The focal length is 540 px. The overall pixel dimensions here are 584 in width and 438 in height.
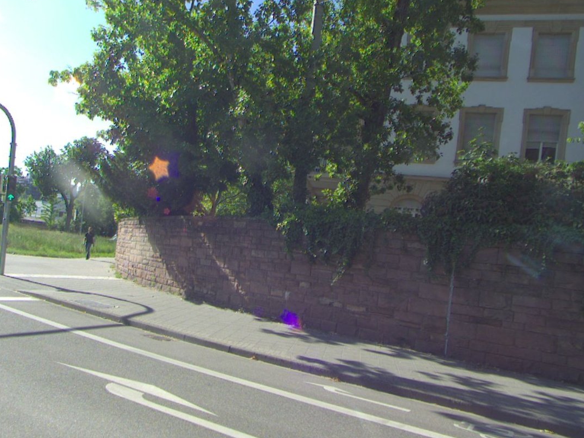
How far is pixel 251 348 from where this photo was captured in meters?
9.22

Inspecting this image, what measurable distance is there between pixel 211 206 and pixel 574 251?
3645cm

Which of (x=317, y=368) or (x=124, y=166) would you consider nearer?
(x=317, y=368)

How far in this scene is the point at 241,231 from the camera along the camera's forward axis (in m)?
14.1

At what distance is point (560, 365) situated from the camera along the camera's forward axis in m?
9.76

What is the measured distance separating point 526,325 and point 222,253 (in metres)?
7.41

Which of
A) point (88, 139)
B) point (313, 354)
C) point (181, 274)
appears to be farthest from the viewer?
point (88, 139)

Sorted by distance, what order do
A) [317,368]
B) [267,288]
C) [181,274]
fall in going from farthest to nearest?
1. [181,274]
2. [267,288]
3. [317,368]

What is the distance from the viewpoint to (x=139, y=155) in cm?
1675

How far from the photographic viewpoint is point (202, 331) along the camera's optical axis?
1024cm

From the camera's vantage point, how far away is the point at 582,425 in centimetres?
710

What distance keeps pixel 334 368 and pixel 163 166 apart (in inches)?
373

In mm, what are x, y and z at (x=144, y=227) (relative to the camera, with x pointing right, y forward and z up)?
(-5279, 18752, -280)

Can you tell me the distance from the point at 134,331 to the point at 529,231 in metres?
7.25

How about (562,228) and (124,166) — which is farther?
(124,166)

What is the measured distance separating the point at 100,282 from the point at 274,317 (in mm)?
7544

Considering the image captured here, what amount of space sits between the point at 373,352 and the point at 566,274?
3.39 m

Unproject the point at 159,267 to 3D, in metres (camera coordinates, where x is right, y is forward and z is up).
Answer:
(-4.38, 17.30, -1.52)

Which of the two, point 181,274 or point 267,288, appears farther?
point 181,274

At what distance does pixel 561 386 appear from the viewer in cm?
939

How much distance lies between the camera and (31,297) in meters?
12.5

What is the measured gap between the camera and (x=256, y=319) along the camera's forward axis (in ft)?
41.7

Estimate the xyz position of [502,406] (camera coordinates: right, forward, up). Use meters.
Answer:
(2.73, 7.56, -2.40)
